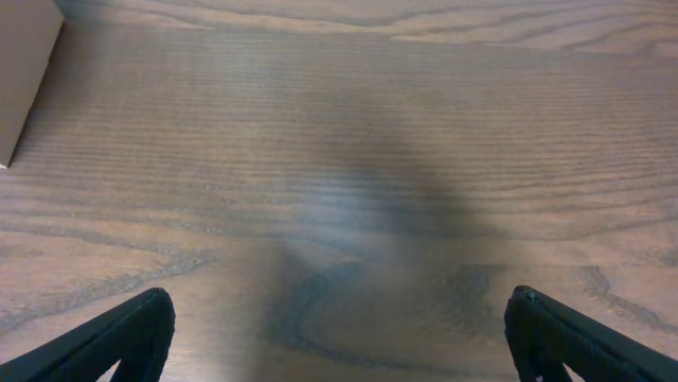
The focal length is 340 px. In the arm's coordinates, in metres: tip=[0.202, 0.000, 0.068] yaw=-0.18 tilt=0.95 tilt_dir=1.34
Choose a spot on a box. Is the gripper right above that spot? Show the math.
Box: pixel (32, 17)
Where the gripper would land: (325, 345)
Offset right in the picture ≈ -0.195 m
Offset up in the picture ≈ 0.187 m
Picture right, in the arm's axes = (cos(yaw), sin(yaw)) = (cos(-0.18), sin(-0.18)) = (0.984, -0.179)
Picture up, in the arm's axes = (-sin(yaw), cos(yaw)) = (0.179, 0.984)
Move = offset right · picture right + offset up · picture up = -0.195 · (0.984, -0.179) + 0.187 · (0.179, 0.984) = (-0.158, 0.219) m
Target = tip + move = (0.202, 0.000) + (-0.158, 0.219) = (0.044, 0.219) m
Length of the move = √((-0.158)² + 0.219²) = 0.270 m
Lined up (within 0.02 m)? 0.270 ≥ 0.02, so no
